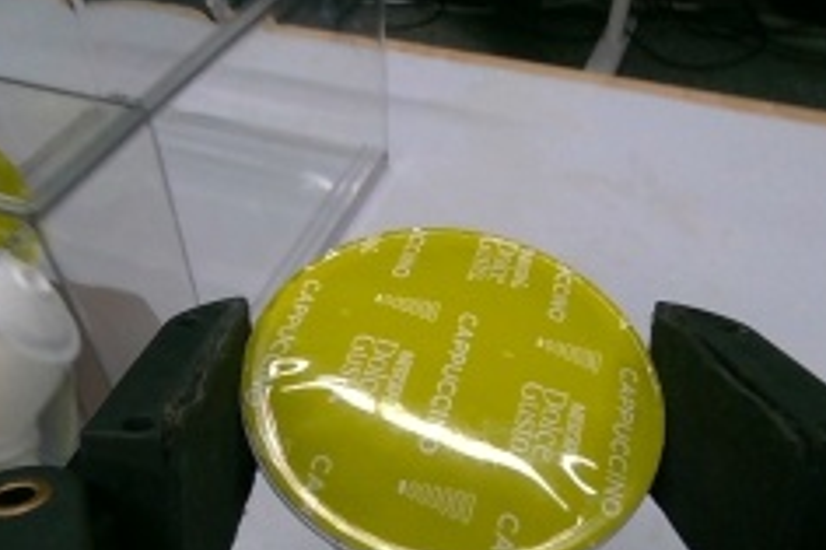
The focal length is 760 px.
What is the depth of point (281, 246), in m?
0.29
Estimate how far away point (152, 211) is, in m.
0.18
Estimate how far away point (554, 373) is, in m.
0.09
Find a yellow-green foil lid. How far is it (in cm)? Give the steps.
Position in the image: (453, 397)
Edges: (243, 406), (659, 406)
Size in pixels = 659 - 243 = 416 px
True size: about 4.7 cm
Depth = focal length * true size / size in pixels = 760 * 4.7 / 416 = 8.6 cm
